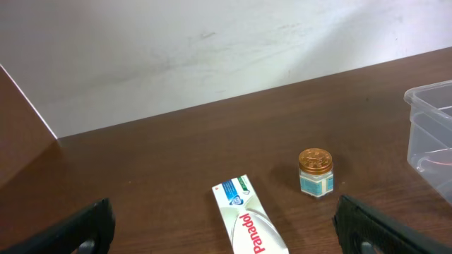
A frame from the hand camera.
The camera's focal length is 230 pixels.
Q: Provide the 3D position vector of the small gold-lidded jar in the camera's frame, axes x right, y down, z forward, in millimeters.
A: 107, 37, 277
